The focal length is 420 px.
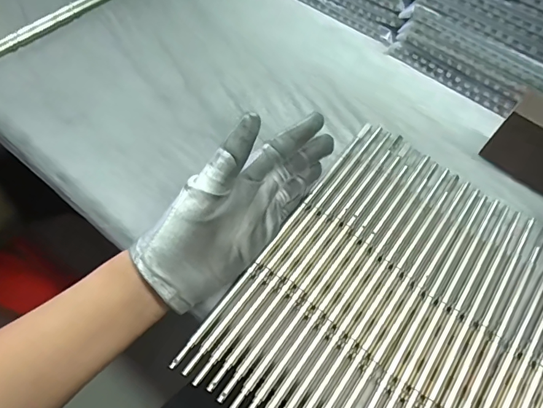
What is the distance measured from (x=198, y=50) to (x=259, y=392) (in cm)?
33.2

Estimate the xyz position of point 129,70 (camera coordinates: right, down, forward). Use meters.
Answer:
(-0.138, -0.130, 0.413)

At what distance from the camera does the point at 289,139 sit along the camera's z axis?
0.29 meters

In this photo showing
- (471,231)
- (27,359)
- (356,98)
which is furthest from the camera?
(356,98)

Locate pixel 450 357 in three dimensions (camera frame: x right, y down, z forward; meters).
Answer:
(0.124, 0.106, 0.293)

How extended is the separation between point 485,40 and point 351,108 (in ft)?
0.41

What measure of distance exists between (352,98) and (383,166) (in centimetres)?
8.5

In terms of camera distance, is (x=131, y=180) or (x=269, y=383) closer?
(x=269, y=383)

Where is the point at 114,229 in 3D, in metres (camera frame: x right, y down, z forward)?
(-0.129, 0.021, 0.350)

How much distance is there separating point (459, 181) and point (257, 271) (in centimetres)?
19.1

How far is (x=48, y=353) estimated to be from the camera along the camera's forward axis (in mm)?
272

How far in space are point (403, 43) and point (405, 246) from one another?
220mm

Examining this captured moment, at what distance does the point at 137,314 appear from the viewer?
11.19 inches

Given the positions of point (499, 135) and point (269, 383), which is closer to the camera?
point (269, 383)

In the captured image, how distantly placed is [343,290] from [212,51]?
0.912ft

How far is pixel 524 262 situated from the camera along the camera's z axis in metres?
0.33

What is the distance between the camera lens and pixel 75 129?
0.38 meters

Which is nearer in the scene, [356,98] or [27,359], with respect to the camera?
[27,359]

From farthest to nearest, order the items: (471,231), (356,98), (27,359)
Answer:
(356,98) → (471,231) → (27,359)

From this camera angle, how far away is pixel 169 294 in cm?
27.5

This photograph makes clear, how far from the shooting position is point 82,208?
35.9 centimetres

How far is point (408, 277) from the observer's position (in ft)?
1.05

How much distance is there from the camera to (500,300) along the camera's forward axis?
314 mm
